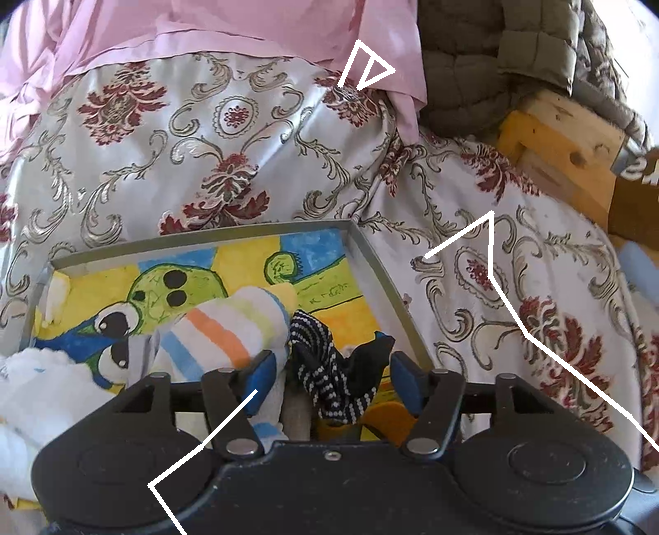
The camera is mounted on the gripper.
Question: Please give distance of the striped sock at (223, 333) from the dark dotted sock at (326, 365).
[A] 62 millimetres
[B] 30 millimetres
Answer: [A]

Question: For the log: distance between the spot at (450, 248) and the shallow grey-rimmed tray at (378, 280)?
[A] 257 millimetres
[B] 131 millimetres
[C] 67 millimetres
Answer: [B]

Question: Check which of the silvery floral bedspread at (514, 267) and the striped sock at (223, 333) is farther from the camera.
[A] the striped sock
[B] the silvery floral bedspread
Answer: [B]

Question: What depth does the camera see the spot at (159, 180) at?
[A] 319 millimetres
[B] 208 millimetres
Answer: [A]

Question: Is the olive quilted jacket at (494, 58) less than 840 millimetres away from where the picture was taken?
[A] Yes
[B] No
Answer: [A]

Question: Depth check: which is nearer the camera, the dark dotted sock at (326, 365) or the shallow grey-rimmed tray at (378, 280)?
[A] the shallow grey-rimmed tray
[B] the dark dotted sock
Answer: [B]

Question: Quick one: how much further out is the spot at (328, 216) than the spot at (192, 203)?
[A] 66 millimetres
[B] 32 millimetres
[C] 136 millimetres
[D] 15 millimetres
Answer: [A]

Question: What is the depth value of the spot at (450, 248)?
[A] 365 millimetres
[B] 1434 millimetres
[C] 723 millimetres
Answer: [A]

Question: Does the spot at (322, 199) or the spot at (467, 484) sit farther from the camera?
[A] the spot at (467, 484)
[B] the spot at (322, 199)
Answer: [B]

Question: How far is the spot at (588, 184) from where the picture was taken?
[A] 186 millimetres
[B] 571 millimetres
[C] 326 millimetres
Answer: [C]

